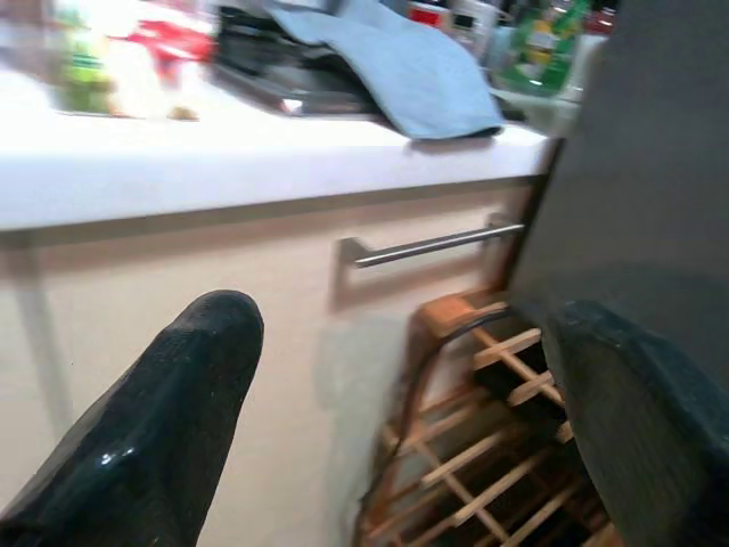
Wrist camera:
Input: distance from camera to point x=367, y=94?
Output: 0.333 m
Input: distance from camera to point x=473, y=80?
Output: 0.363 m
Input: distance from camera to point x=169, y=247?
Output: 0.266 m
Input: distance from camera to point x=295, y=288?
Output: 0.346 m
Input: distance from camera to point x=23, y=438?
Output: 0.272 m
